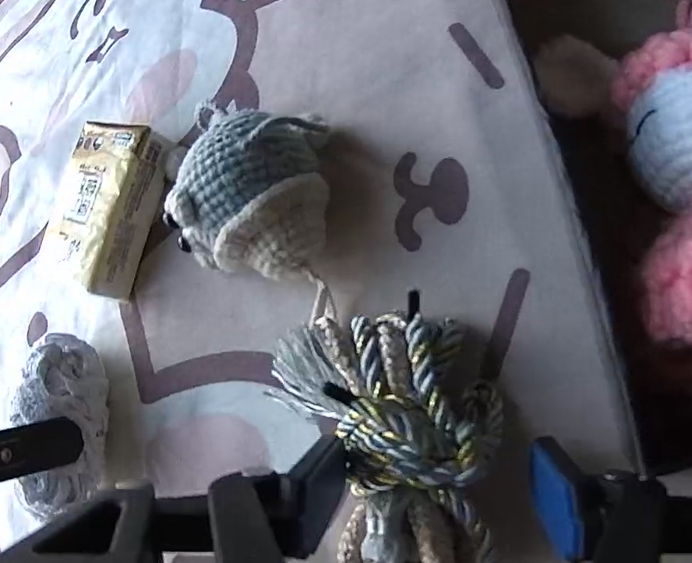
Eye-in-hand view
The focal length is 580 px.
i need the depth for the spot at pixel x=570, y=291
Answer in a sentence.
Relative to the camera, the spot at pixel x=570, y=291 sits at a depth of 16.3 centimeters.
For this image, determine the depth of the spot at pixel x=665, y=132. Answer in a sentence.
The estimated depth of the spot at pixel x=665, y=132 from the camera is 12.1 centimeters.
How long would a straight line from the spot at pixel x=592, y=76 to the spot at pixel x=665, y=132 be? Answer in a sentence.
The segment joining the spot at pixel x=592, y=76 and the spot at pixel x=665, y=132 has a length of 3.8 centimeters.
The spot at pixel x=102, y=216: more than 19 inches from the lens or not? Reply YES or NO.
NO
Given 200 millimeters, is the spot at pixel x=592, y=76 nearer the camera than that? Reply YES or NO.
YES
